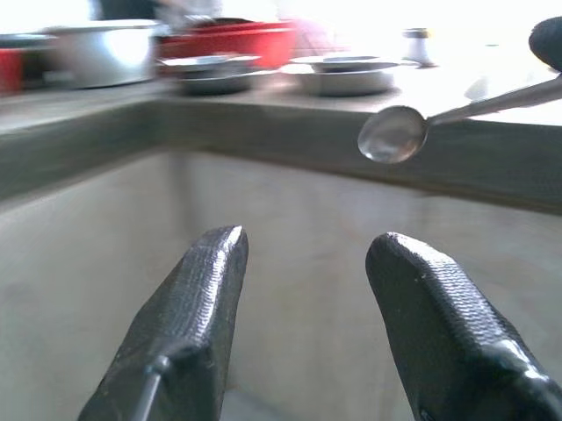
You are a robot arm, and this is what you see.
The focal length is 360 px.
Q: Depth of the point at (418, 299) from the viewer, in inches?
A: 2.9 inches.
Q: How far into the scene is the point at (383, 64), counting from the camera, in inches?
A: 20.4 inches.
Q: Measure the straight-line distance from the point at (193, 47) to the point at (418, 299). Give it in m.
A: 0.928 meters.
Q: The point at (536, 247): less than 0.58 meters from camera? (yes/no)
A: Yes.
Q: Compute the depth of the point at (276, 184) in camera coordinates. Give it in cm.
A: 56.7 centimeters.
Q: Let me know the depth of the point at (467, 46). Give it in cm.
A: 80.9 centimeters.
